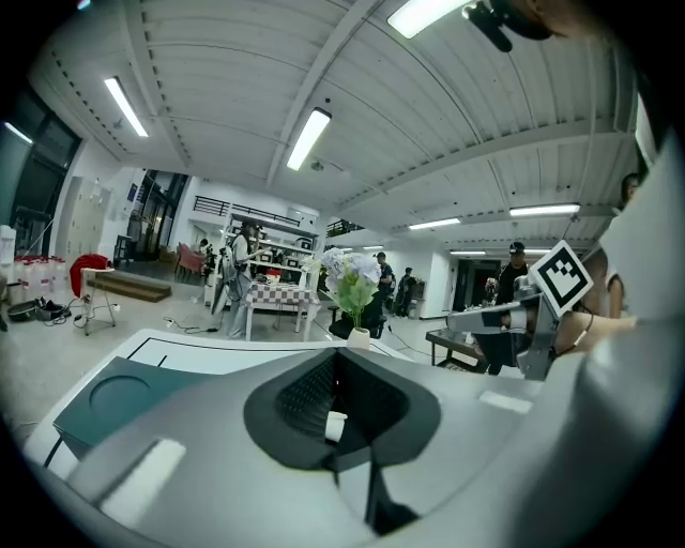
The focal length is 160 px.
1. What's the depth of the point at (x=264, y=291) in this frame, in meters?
1.746 meters
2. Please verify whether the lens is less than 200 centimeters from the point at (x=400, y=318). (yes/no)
no
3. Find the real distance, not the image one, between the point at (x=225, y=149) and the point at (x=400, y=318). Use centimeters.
598.8 centimeters
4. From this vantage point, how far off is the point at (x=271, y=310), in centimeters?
325.9 centimeters
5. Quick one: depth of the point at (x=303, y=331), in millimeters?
2587 millimeters
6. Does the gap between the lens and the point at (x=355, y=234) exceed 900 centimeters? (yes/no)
no
